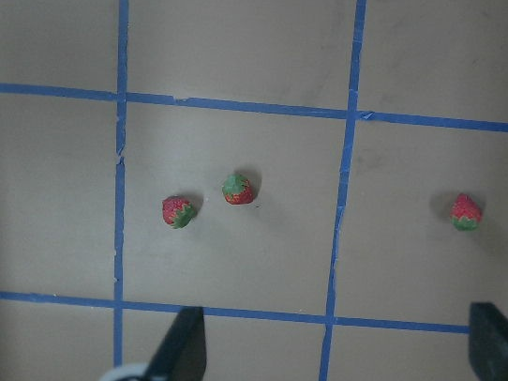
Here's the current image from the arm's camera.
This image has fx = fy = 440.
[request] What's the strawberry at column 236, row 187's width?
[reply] 2.9cm
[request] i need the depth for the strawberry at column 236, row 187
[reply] 44.7cm
